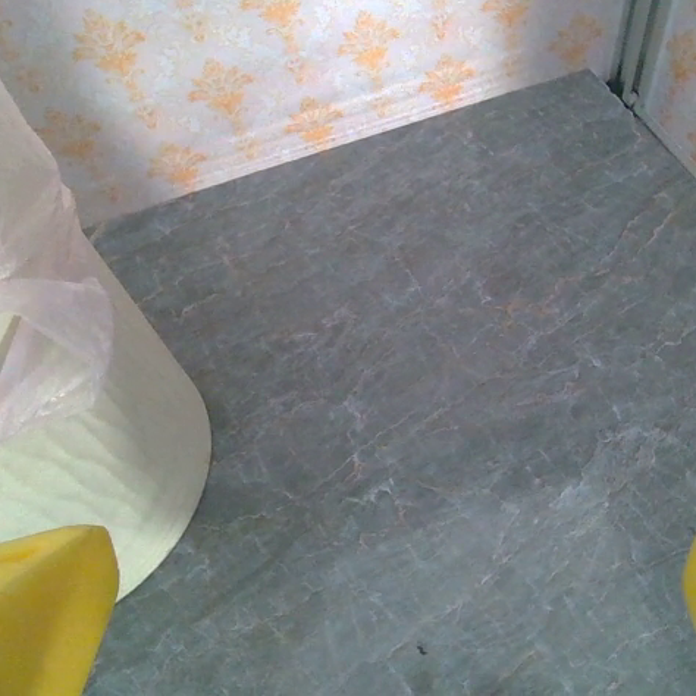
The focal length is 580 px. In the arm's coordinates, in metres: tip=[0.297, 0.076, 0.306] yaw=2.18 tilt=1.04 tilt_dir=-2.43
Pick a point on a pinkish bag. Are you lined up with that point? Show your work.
Pinkish bag: pixel (27, 285)
Spot straight below the gripper: (483, 666)
Gap right in the picture ≈ -0.156 m
Gap up in the picture ≈ 0.116 m
Picture right, in the arm's axes = (cos(yaw), sin(yaw)) = (cos(2.18), sin(2.18)) = (-0.572, 0.820)
Picture up, in the arm's axes = (-sin(yaw), cos(yaw)) = (-0.820, -0.572)
Move = gap right × picture right + gap up × picture up = -0.156 × (-0.572, 0.820) + 0.116 × (-0.820, -0.572) = (-0.006, -0.194) m
Target = tip + move = (0.297, 0.076) + (-0.006, -0.194) = (0.291, -0.118) m
Length of the move = √((-0.006)² + (-0.194)²) = 0.194 m
Lined up (within 0.02 m)? 0.194 ≥ 0.02, so no
